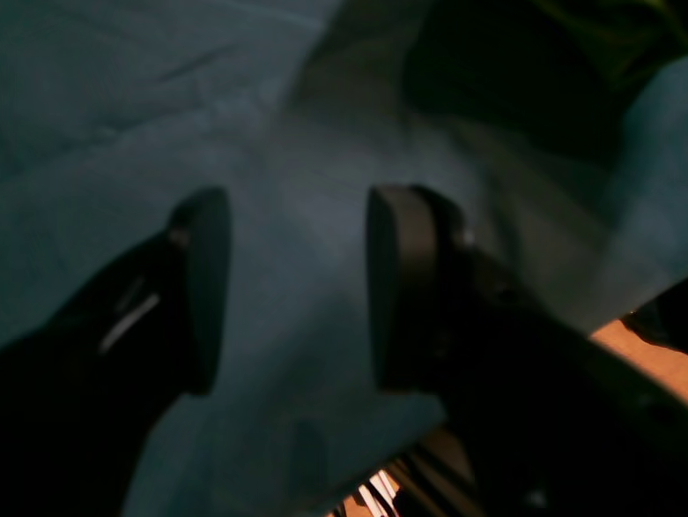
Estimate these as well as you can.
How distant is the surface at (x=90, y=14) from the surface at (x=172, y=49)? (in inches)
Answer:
1.3 in.
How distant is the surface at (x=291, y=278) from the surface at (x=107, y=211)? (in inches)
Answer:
3.0 in.
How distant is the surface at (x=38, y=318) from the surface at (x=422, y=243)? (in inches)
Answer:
6.2 in.
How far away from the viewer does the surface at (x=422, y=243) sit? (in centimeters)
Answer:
8.6 cm.
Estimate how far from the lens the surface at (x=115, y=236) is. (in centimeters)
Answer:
18.0 cm.
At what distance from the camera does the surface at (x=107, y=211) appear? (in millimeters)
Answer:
180 mm.
